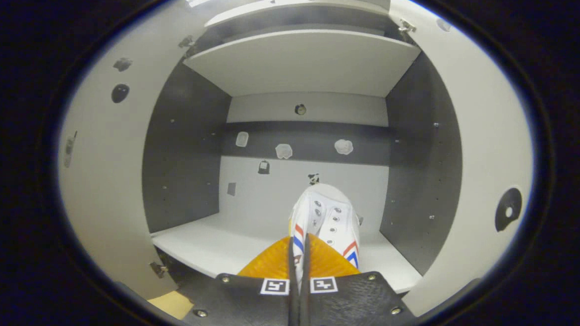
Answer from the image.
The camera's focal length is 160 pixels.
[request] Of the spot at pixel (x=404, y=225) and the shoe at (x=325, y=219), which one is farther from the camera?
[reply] Of the pair the shoe at (x=325, y=219) and the spot at pixel (x=404, y=225), the one farther out is the spot at pixel (x=404, y=225).
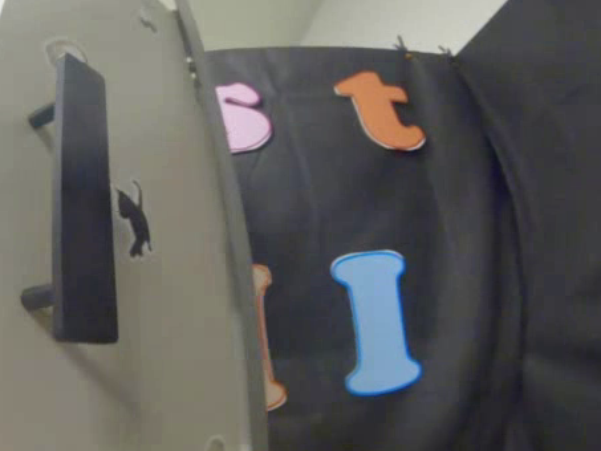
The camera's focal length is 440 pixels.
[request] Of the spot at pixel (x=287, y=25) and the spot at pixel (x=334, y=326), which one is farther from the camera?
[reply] Of the pair the spot at pixel (x=334, y=326) and the spot at pixel (x=287, y=25), the one farther out is the spot at pixel (x=287, y=25).
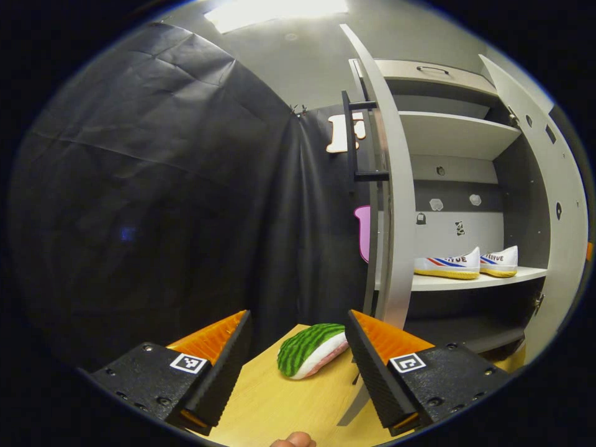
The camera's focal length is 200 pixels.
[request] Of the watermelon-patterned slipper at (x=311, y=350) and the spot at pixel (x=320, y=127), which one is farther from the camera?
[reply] Of the pair the spot at pixel (x=320, y=127) and the watermelon-patterned slipper at (x=311, y=350), the one farther out is the spot at pixel (x=320, y=127).
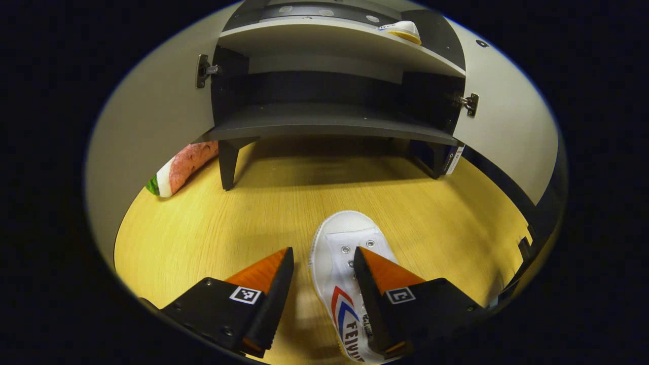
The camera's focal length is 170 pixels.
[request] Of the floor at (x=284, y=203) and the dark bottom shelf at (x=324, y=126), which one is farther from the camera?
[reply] Of the pair the dark bottom shelf at (x=324, y=126) and the floor at (x=284, y=203), the one farther out is the floor.
